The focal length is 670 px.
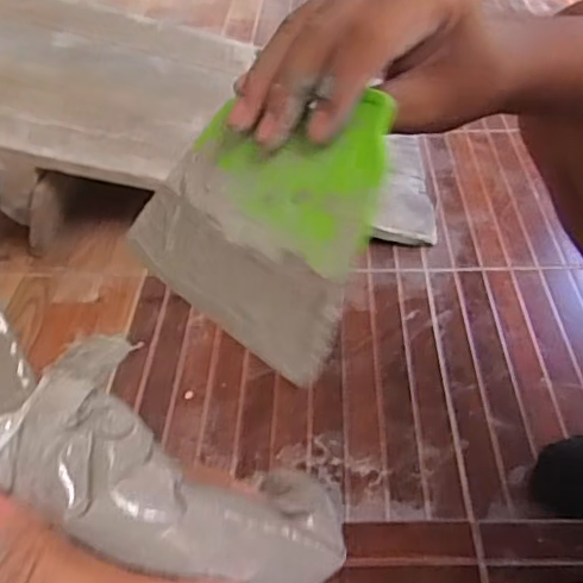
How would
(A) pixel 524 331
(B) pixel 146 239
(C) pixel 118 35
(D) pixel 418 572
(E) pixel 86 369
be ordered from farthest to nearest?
(C) pixel 118 35 > (A) pixel 524 331 > (D) pixel 418 572 > (B) pixel 146 239 > (E) pixel 86 369

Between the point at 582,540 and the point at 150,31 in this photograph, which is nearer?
the point at 582,540

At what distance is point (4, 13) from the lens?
114.7cm

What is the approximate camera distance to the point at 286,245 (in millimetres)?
251

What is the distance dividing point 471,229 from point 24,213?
2.134 feet

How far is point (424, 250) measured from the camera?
0.977 meters

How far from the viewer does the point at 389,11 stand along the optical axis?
240mm

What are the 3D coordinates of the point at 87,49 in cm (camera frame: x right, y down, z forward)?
(-34.0, -40.5, 112.4)

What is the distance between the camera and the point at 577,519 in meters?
0.629

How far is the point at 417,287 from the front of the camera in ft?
3.023

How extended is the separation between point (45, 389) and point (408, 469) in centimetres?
60.5

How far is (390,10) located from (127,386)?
25.23 inches

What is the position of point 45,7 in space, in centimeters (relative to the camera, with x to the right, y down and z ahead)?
(-43.3, -50.2, 118.8)

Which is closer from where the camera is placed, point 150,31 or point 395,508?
point 395,508

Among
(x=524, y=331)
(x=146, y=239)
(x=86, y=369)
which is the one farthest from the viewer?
(x=524, y=331)

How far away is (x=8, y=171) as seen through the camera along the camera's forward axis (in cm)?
89.9

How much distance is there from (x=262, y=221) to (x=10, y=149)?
0.730 metres

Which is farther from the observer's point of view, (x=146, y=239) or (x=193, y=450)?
(x=193, y=450)

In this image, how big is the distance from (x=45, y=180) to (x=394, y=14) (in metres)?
0.768

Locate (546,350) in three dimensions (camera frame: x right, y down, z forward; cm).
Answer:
(31.7, 7.3, 81.9)

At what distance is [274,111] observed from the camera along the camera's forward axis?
25.9cm

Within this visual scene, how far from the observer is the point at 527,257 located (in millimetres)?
960

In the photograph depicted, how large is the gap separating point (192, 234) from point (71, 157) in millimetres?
680
